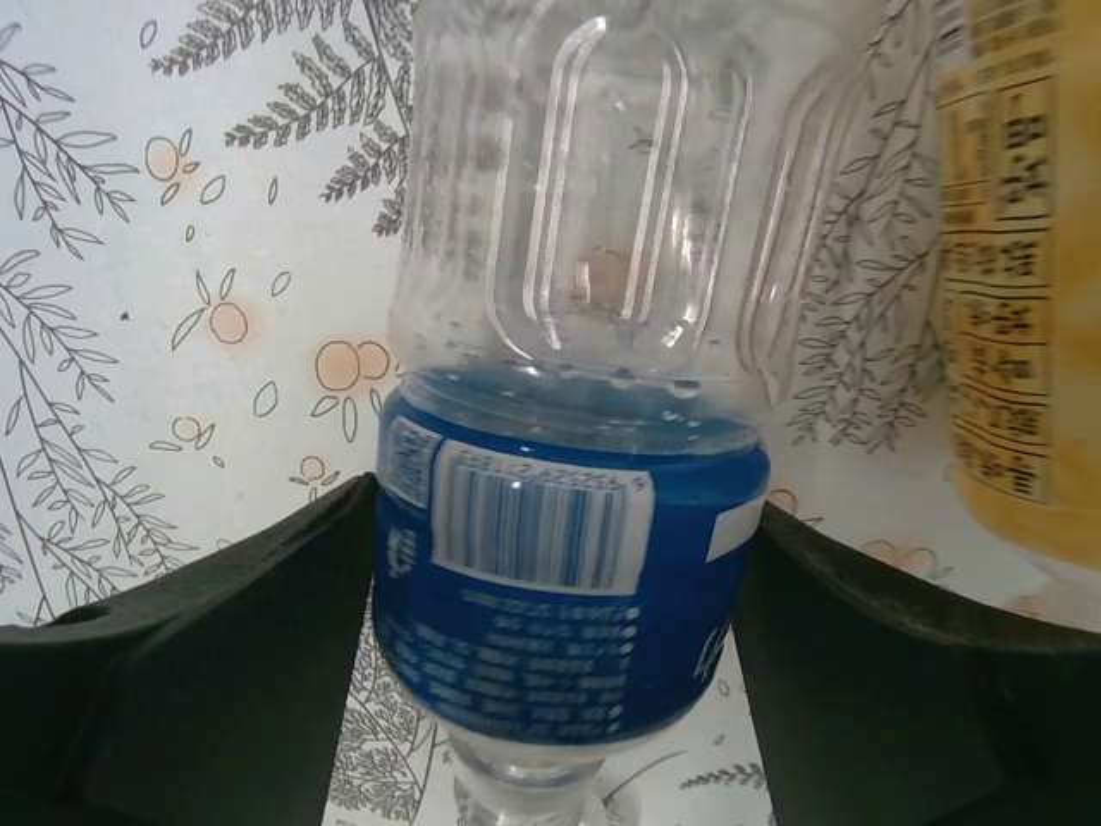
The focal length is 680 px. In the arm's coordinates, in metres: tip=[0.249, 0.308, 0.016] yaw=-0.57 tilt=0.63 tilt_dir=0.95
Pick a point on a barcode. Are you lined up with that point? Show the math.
Barcode: pixel (547, 525)
Spot straight below the gripper: (546, 497)
Offset right in the picture ≈ -0.001 m
Offset up in the picture ≈ 0.016 m, ignoring height (the point only appears below the landing spot because of the viewpoint)
Picture right, in the arm's axes = (cos(yaw), sin(yaw)) = (cos(-0.57), sin(-0.57)) = (0.842, -0.540)
Picture up, in the arm's axes = (-sin(yaw), cos(yaw)) = (0.540, 0.842)
Move = offset right · picture right + offset up · picture up = -0.001 · (0.842, -0.540) + 0.016 · (0.540, 0.842) = (0.008, 0.014) m
New position = tip + move = (0.249, 0.308) + (0.008, 0.014) = (0.257, 0.322) m
Length of the move = √(0.008² + 0.014²) = 0.016 m
Lined up (within 0.02 m)? 0.016 < 0.02, so yes
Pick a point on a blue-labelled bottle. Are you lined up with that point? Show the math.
Blue-labelled bottle: pixel (621, 164)
Spot straight below the gripper: (546, 497)
Offset right in the picture ≈ 0.015 m
Offset up in the picture ≈ 0.070 m
Picture right, in the arm's axes = (cos(yaw), sin(yaw)) = (cos(-0.57), sin(-0.57)) = (0.842, -0.540)
Picture up, in the arm's axes = (-sin(yaw), cos(yaw)) = (0.540, 0.842)
Move = offset right · picture right + offset up · picture up = 0.015 · (0.842, -0.540) + 0.070 · (0.540, 0.842) = (0.050, 0.051) m
New position = tip + move = (0.249, 0.308) + (0.050, 0.051) = (0.299, 0.359) m
Length of the move = √(0.050² + 0.051²) = 0.071 m
Lined up (within 0.02 m)? 0.071 ≥ 0.02, so no
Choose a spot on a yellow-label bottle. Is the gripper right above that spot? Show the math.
Yellow-label bottle: pixel (1019, 93)
Spot straight below the gripper: (546, 497)
Offset right in the picture ≈ 0.067 m
Offset up in the picture ≈ 0.076 m
Picture right, in the arm's axes = (cos(yaw), sin(yaw)) = (cos(-0.57), sin(-0.57)) = (0.842, -0.540)
Picture up, in the arm's axes = (-sin(yaw), cos(yaw)) = (0.540, 0.842)
Move = offset right · picture right + offset up · picture up = 0.067 · (0.842, -0.540) + 0.076 · (0.540, 0.842) = (0.097, 0.028) m
New position = tip + move = (0.249, 0.308) + (0.097, 0.028) = (0.346, 0.336) m
Length of the move = √(0.097² + 0.028²) = 0.101 m
Lined up (within 0.02 m)? 0.101 ≥ 0.02, so no
